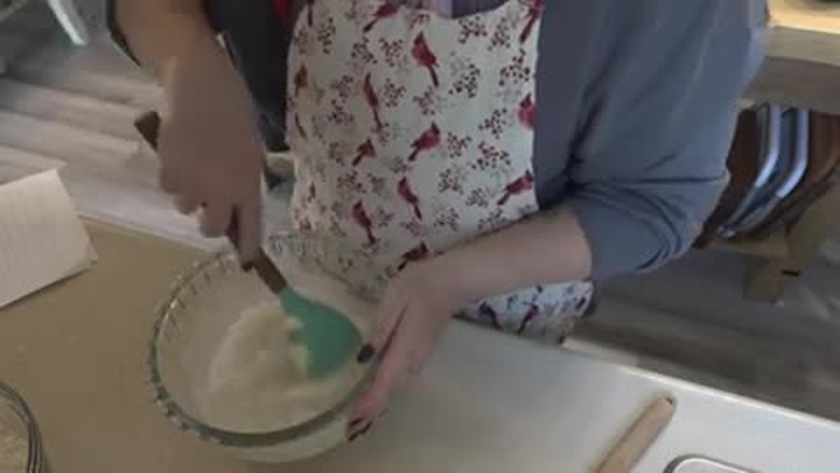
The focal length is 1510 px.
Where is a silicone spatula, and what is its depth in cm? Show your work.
Pixel: (310, 312)
Edge pixels: (142, 116), (345, 361)
Apparent size = sqrt((345 - 142)^2 + (361 - 116)^2) = 318 px
Actual size ≈ 25.9 cm
Distance = focal length * actual size / apparent size = 1510 * 25.9 / 318 = 123.0 cm
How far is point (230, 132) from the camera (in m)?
1.180
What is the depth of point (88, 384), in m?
1.284
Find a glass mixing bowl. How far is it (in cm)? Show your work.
Pixel: (200, 344)
Edge pixels: (181, 277), (289, 461)
Apparent size = sqrt((289 - 181)^2 + (461 - 277)^2) = 213 px
Actual size ≈ 17.4 cm
Distance = focal length * actual size / apparent size = 1510 * 17.4 / 213 = 123.4 cm
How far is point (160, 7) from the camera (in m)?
1.288
